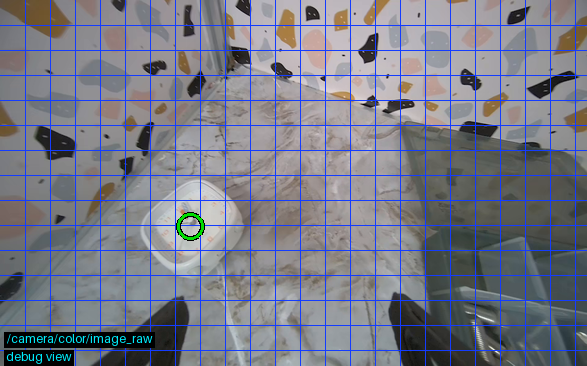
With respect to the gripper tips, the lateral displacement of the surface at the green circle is 10.9 cm to the left.
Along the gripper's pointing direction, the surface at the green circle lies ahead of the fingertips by 13.2 cm.
